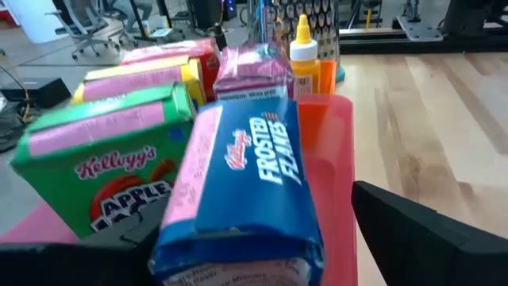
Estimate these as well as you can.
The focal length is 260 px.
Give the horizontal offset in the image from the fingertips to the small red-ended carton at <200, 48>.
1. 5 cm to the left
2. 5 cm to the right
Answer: 1
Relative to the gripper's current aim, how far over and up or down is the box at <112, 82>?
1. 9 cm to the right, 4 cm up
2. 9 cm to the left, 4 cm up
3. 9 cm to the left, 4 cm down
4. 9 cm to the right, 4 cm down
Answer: 2
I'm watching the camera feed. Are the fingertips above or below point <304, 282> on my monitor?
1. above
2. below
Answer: 1
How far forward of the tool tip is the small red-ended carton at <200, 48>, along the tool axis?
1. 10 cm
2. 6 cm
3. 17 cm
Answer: 1
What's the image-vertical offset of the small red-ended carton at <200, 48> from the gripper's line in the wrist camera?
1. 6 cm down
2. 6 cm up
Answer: 2
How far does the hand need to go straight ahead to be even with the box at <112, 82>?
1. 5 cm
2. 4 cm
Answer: 1
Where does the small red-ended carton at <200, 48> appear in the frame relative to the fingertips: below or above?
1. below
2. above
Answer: 2
